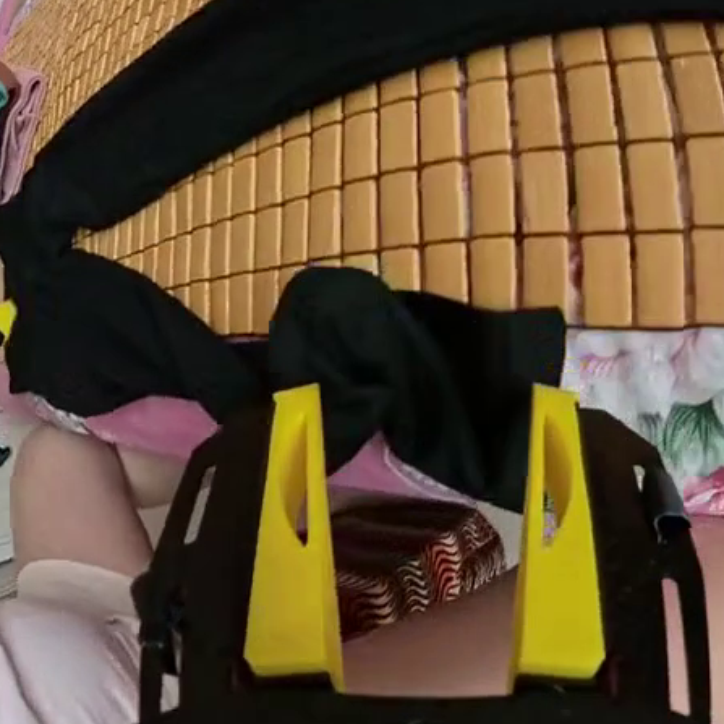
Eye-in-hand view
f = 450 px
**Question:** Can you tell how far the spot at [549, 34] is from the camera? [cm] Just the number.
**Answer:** 17.8

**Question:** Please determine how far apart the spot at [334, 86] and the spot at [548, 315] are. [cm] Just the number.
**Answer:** 18.4

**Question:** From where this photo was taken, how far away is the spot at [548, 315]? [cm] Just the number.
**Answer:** 18.6

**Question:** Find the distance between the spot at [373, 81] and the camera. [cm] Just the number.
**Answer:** 23.3

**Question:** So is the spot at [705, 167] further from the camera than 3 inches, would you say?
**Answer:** yes

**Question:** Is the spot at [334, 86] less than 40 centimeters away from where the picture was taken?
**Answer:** yes

